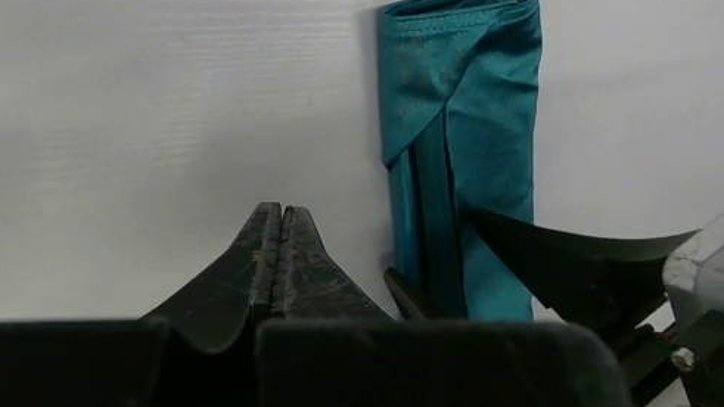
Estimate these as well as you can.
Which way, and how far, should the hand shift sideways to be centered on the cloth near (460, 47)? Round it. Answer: 3 inches right
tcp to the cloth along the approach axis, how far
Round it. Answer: approximately 4 inches
